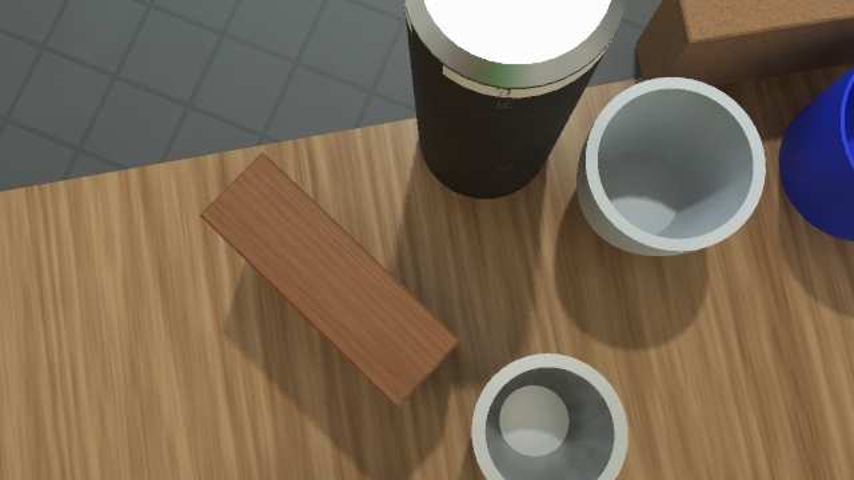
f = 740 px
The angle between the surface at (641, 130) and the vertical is 12 deg.
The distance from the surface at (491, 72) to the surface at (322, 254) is 9 centimetres.
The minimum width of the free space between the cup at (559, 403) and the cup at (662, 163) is 4 centimetres.
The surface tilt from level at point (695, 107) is 87 deg.
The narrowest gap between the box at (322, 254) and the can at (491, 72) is 4 centimetres.
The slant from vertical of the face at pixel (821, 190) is 3 deg.
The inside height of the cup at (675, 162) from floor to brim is 5 centimetres.
